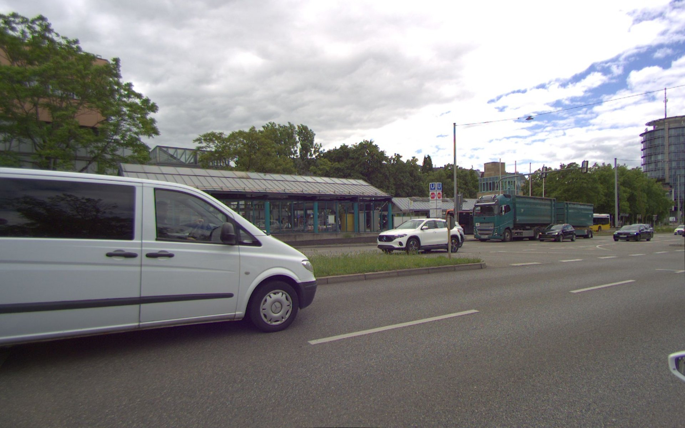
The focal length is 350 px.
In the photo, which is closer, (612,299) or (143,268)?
(143,268)

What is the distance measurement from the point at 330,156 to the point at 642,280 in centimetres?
6358

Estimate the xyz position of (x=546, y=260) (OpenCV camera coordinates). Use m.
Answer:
(6.85, 1.44, 11.98)

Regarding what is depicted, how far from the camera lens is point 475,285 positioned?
297 inches

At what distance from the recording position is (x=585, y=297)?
661cm

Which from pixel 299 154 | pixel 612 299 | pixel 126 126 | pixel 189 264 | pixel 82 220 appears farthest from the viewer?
pixel 299 154

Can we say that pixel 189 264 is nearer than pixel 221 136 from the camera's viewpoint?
Yes

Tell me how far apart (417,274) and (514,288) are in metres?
2.20

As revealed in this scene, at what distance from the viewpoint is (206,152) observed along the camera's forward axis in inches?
1228

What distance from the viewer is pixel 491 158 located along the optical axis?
2451 inches

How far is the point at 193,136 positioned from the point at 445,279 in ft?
86.0

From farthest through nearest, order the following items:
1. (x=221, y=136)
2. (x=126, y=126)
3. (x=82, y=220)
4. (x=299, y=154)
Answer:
(x=299, y=154) > (x=221, y=136) > (x=126, y=126) > (x=82, y=220)

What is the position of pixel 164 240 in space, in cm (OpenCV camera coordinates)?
(-200, 26, 390)

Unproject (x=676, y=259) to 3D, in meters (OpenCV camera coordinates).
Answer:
(12.47, 1.53, 13.21)

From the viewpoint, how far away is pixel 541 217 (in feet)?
108

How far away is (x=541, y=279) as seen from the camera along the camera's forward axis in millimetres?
8277

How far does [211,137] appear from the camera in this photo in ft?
99.2

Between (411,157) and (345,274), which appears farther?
(411,157)

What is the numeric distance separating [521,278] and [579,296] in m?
1.80

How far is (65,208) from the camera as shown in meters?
3.46

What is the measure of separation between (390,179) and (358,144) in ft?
28.9

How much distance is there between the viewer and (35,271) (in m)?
3.26

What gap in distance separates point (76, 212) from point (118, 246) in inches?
70.7
